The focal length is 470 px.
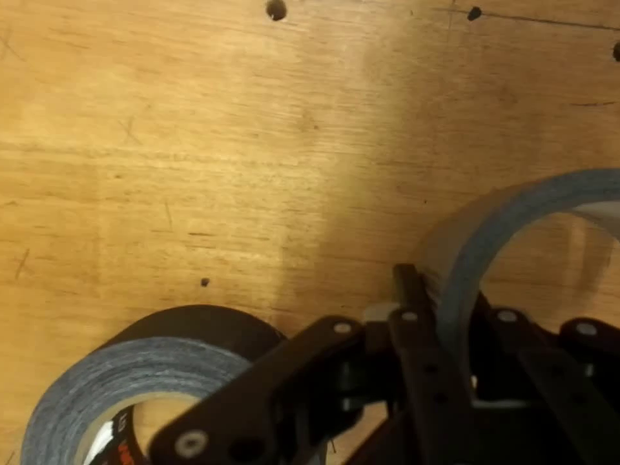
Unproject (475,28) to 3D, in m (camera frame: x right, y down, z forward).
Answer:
(0.075, -0.093, 0.211)

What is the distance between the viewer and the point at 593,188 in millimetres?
122

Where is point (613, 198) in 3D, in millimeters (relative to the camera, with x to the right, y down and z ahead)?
(83, -9, 123)

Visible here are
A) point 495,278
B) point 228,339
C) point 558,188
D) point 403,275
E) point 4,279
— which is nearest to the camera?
point 558,188

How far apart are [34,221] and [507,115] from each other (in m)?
0.23

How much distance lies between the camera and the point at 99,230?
0.793ft

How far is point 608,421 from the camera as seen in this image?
78 mm

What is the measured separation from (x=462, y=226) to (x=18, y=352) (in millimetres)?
235

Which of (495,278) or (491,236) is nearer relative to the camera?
(491,236)

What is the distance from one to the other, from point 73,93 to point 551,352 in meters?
0.23

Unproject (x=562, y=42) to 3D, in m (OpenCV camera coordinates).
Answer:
(0.115, -0.087, 0.208)

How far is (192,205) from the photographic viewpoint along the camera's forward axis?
23.6 cm

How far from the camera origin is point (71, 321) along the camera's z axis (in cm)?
25.0

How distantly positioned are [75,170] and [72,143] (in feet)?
0.04

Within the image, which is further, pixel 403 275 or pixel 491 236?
pixel 403 275

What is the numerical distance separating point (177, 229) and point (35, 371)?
107mm

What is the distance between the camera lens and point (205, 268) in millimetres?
239

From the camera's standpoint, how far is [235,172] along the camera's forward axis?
0.23 m

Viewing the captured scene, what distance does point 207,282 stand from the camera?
0.788 ft

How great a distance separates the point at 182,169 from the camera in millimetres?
234

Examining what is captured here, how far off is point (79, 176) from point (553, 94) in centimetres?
22.8

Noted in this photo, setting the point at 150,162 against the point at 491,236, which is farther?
the point at 150,162

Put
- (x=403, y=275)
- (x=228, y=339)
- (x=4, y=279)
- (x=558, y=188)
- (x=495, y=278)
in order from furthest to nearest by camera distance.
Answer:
1. (x=4, y=279)
2. (x=495, y=278)
3. (x=228, y=339)
4. (x=403, y=275)
5. (x=558, y=188)
